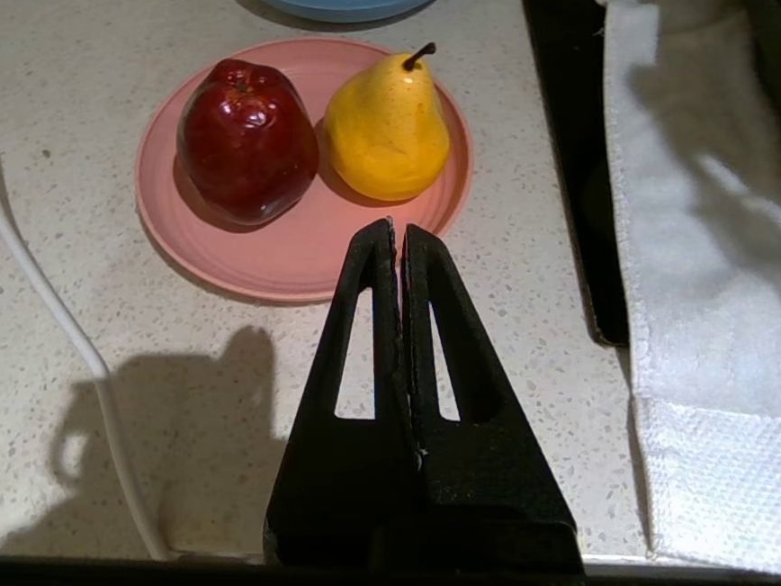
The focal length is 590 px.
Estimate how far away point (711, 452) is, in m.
0.265
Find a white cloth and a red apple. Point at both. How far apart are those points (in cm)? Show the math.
White cloth: at (766, 272), depth ≈ 30.3 cm
Red apple: at (246, 137), depth ≈ 28.0 cm
Gap in the image plane ≈ 27.5 cm
Depth gap = 30.3 - 28.0 = 2.3 cm
Straight-line distance = √(gap in the image plane² + depth gap²) = √(27.5² + 2.3²) = 27.6 cm
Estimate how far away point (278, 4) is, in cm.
41.1
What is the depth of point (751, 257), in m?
0.308
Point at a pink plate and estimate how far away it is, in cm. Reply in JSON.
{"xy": [273, 263], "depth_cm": 33.0}
